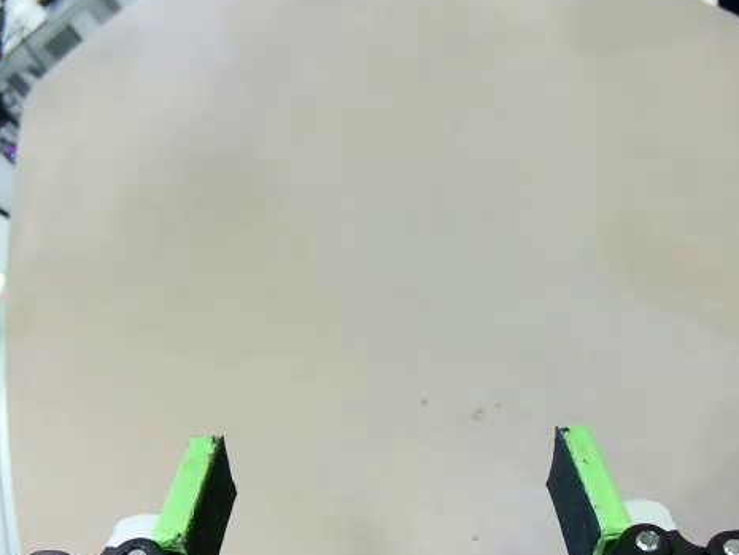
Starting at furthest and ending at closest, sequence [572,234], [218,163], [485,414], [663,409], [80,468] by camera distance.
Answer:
[218,163]
[80,468]
[572,234]
[485,414]
[663,409]

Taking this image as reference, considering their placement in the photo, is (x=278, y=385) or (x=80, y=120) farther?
(x=80, y=120)

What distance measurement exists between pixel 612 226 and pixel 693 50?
6.19 inches

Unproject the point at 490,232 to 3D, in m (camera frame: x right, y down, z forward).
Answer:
(0.063, -0.023, 0.298)

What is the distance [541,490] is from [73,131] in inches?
25.10

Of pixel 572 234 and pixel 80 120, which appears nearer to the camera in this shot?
pixel 572 234

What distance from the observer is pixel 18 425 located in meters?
0.37

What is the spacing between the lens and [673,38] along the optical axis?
0.33 metres

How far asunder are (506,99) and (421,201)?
9.3 cm

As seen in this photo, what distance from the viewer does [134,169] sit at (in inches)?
19.27

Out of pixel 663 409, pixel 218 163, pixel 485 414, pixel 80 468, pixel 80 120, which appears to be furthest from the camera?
pixel 80 120

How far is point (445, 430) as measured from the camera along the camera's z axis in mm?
248

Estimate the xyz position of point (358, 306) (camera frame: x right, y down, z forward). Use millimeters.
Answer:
(-6, 15, 305)

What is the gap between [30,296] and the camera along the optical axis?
1.490 ft

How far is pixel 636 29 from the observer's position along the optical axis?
1.127 ft

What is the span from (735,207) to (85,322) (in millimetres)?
428

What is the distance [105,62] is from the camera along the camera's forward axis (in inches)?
27.97

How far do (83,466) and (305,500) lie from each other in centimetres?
16.4

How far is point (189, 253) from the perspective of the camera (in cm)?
38.8

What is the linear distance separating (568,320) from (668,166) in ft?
0.35

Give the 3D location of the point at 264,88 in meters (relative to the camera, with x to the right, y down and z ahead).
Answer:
(-0.089, -0.162, 0.473)

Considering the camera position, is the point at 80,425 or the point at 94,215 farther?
the point at 94,215

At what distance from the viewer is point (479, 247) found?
0.30 metres
